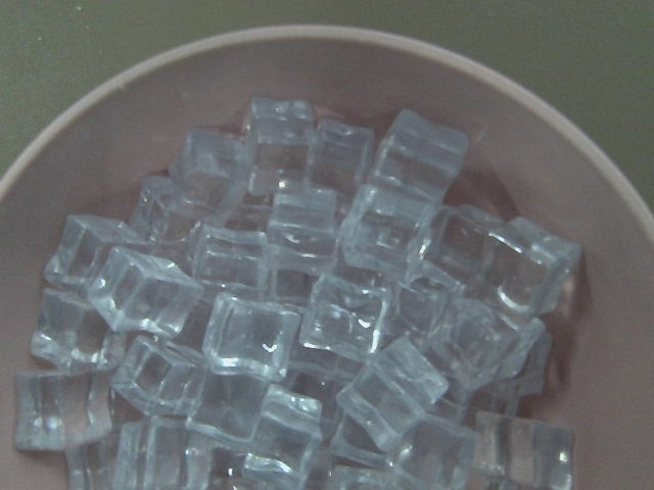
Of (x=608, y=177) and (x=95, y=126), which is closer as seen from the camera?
(x=608, y=177)

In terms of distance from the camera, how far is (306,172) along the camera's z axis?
0.483ft

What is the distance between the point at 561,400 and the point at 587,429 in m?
0.013

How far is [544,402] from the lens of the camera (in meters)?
0.164

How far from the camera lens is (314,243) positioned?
0.497 ft

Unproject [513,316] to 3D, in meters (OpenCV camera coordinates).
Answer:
(0.056, 0.021, 0.144)

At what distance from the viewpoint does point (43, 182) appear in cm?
13.6

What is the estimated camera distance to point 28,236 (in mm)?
143

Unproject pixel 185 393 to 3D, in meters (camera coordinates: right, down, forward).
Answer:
(-0.047, 0.048, 0.156)

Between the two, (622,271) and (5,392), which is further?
(5,392)

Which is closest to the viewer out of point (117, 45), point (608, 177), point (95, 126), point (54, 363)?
point (608, 177)

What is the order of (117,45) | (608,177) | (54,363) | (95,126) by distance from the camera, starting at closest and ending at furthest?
(608,177) → (95,126) → (54,363) → (117,45)

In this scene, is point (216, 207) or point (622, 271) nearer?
point (622, 271)

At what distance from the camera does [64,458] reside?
0.161 meters

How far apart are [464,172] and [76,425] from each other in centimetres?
14.8

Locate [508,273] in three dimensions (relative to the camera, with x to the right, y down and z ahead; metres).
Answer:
(0.055, 0.008, 0.144)

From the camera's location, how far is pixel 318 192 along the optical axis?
0.149 m

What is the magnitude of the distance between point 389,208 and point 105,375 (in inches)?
4.15

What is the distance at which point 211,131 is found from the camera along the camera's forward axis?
157 mm

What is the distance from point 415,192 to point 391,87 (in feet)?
0.103

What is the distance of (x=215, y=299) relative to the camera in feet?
0.513

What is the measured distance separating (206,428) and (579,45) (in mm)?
218

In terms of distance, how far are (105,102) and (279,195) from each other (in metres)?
0.054
